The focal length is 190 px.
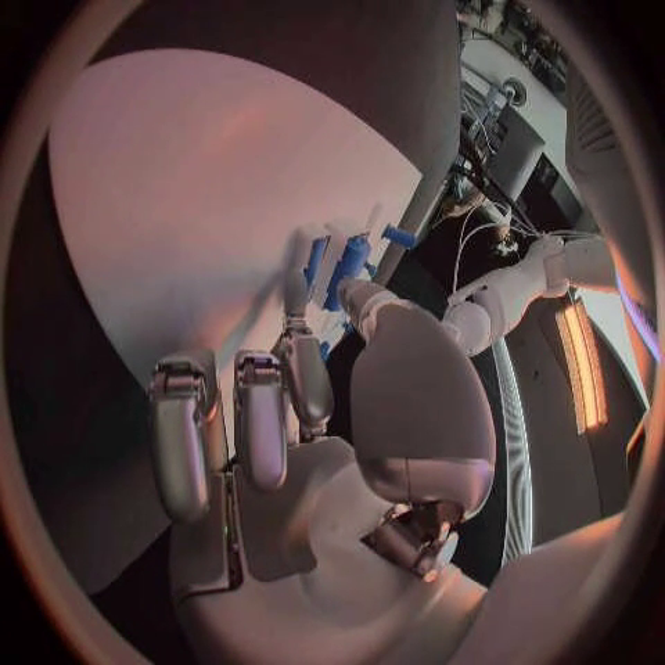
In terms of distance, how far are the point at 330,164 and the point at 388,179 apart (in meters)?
0.106

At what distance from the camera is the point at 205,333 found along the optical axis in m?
0.093

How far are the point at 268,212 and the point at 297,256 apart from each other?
43 millimetres

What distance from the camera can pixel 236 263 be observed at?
0.286ft

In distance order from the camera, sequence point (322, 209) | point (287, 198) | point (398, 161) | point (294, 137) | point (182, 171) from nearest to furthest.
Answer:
point (182, 171), point (294, 137), point (287, 198), point (322, 209), point (398, 161)

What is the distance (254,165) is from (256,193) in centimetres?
1.1

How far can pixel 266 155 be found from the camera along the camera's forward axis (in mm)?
65

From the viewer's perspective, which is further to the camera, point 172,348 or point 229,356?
point 229,356

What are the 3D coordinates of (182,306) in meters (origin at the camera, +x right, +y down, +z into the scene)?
(-0.068, -0.009, 0.072)

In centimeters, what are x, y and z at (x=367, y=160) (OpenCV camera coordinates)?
(3.2, -10.8, 12.1)

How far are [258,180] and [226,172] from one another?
17 mm

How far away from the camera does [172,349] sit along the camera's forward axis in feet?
0.253

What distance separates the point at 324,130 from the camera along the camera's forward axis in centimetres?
7.8

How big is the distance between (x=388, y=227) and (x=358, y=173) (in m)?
0.129

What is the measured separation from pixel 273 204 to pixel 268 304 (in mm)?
61

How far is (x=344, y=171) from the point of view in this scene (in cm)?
11.0

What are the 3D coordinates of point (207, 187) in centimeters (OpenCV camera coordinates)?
(-4.5, -4.3, 5.3)

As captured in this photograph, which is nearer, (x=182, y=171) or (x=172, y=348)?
(x=182, y=171)

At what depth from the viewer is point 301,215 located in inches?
4.16

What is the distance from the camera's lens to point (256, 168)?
0.214 feet

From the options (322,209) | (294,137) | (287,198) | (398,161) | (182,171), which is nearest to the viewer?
(182,171)

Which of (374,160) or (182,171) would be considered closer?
(182,171)

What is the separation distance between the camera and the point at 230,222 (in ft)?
0.234
